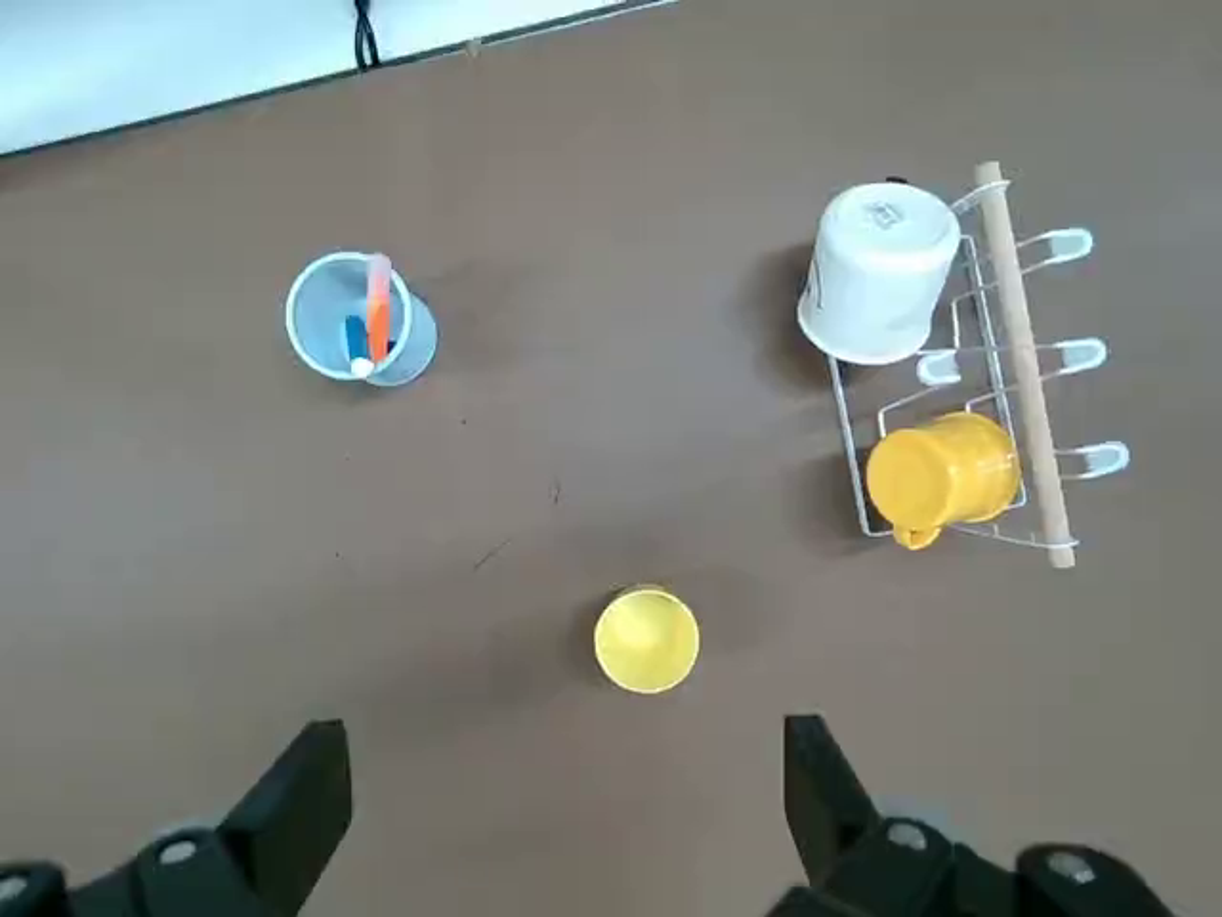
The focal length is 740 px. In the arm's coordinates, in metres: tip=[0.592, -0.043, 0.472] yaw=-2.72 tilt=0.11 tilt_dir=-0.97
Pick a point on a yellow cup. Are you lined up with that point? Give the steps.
Yellow cup: at (646, 639)
Where the gripper would land: (616, 521)
Error right in the image ≈ 0.025 m
Error up in the image ≈ -0.089 m
Image right, in the arm's axes = (cos(yaw), sin(yaw)) = (cos(-2.72), sin(-2.72)) = (-0.912, -0.409)
Image up, in the arm's axes = (-sin(yaw), cos(yaw)) = (0.409, -0.912)
Move = error right * image right + error up * image up = 0.025 * (-0.912, -0.409) + (-0.089) * (0.409, -0.912) = (-0.059, 0.071) m
Target = tip + move = (0.592, -0.043) + (-0.059, 0.071) = (0.533, 0.028) m
Distance to move = sqrt((-0.059)^2 + 0.071^2) = 0.092 m
Lined up (within 0.02 m)? 0.092 >= 0.02, so no
